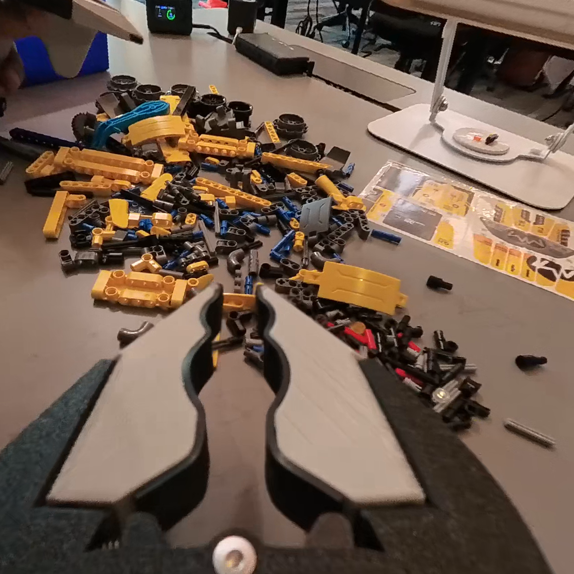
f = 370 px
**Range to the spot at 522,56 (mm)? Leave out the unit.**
3494

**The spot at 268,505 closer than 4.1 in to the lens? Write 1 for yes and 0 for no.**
0

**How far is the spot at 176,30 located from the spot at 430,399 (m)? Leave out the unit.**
0.729

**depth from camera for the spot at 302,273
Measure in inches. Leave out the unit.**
10.3

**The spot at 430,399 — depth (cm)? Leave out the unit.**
20.9

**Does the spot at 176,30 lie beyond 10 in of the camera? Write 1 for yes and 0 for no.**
1

